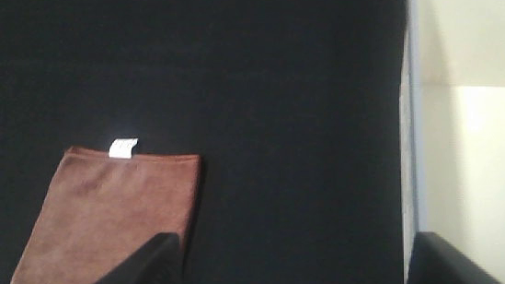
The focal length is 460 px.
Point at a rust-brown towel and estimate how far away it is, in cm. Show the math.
Location: (107, 205)
Edges: (37, 220), (186, 231)
Size in pixels = sqrt((186 - 37)^2 + (231 - 220)^2) = 149 px
Real size: about 17.0 cm
Depth = focal length * real size / size in pixels = 460 * 17.0 / 149 = 52.5 cm
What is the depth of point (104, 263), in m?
0.485
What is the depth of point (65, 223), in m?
0.510
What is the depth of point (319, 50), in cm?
60.5
